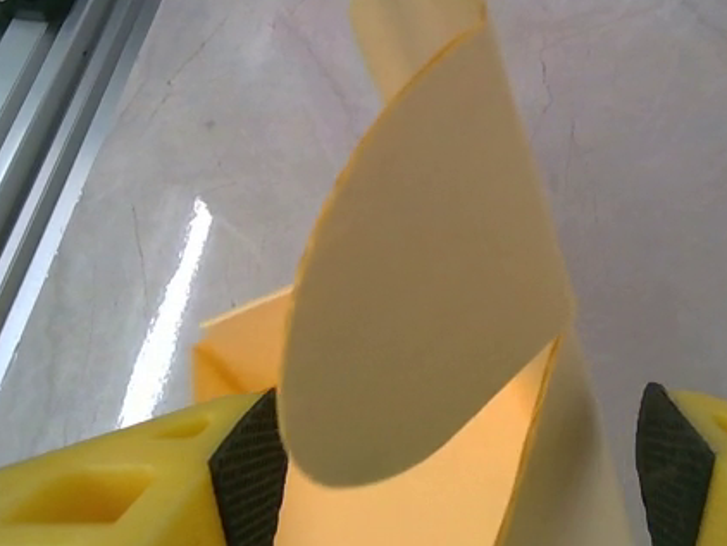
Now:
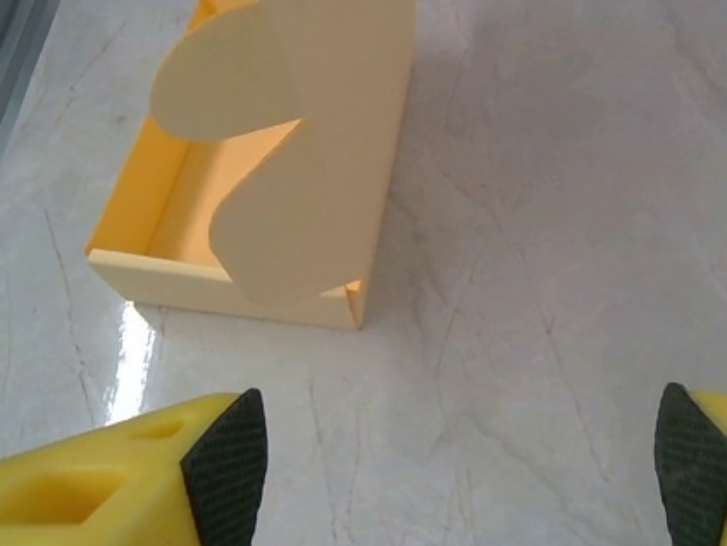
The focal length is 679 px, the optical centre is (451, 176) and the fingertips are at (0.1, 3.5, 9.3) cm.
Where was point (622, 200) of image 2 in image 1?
[670, 294]
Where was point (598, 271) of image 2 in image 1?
[633, 362]
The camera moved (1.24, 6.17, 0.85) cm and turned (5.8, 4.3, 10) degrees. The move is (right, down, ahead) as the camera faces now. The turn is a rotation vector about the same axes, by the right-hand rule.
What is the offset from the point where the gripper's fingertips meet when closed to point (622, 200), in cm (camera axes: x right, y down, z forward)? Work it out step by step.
In image 1: (670, 294)
Lens distortion: small
With the camera's turn undone = (670, 294) rotated by (-5.8, -4.3, -10) degrees = (642, 327)
Shift in y = 327 - 200 = 127 px
Pixels from centre = 327 - 176 = 151 px
Depth = (focal length × move down - pixels from centre × move ahead) / shift = (679 × 6.17 - 151 × 0.85) / 127 = (4189.43 - 128.35) / 127 = 4061.08 / 127 = 32.0 cm
Right of the camera = (x - centre x) × depth / focal length = (622 - 451) × 32.0 / 679 = 8.1 cm
Down from the camera = (y - centre y) × depth / focal length = (200 - 176) × 32.0 / 679 = 1.1 cm
From the fingertips = (right, down, depth) - fingertips = (8.1, 1.1, 32.0) - (0.1, 3.5, 9.3) = (8.0, -2.4, 22.7) cm
Between the fingers? no
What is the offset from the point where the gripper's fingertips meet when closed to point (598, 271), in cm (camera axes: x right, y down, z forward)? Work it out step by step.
In image 1: (633, 362)
Lens distortion: small
With the camera's turn undone = (633, 362) rotated by (-5.8, -4.3, -10) degrees = (620, 403)
Shift in y = 403 - 271 = 132 px
Pixels from centre = 403 - 176 = 227 px
Depth = (focal length × move down - pixels from centre × move ahead) / shift = (679 × 6.17 - 227 × 0.85) / 132 = (4189.43 - 192.95) / 132 = 3996.48 / 132 = 30.3 cm
Right of the camera = (x - centre x) × depth / focal length = (598 - 451) × 30.3 / 679 = 6.6 cm
Down from the camera = (y - centre y) × depth / focal length = (271 - 176) × 30.3 / 679 = 4.2 cm
From the fingertips = (right, down, depth) - fingertips = (6.6, 4.2, 30.3) - (0.1, 3.5, 9.3) = (6.5, 0.7, 21.0) cm
Between the fingers? no
